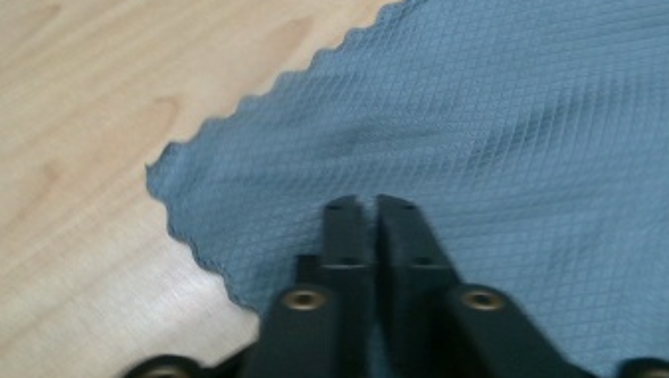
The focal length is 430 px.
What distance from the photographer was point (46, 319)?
0.111 meters

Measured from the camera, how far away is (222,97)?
0.135 meters

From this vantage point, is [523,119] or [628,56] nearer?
[523,119]

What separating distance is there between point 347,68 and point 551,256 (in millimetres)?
71

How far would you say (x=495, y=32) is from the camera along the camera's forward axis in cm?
12.4

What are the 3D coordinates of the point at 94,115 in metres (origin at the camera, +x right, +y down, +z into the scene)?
(-0.077, -0.023, 0.136)

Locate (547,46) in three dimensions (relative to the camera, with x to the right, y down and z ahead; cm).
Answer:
(5.8, -3.9, 12.0)

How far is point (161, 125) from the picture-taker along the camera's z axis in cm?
13.3

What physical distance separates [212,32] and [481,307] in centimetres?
12.4

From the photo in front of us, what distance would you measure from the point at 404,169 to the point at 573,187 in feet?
0.126

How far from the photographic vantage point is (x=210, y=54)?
14.2 cm

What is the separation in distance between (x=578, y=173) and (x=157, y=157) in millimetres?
114

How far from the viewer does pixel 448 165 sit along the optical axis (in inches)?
4.07

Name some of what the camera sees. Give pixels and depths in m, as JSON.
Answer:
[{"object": "cloth", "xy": [549, 119], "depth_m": 0.107}]

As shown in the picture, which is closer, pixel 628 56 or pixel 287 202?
pixel 287 202

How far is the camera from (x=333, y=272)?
0.239ft

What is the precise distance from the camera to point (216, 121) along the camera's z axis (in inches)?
5.16
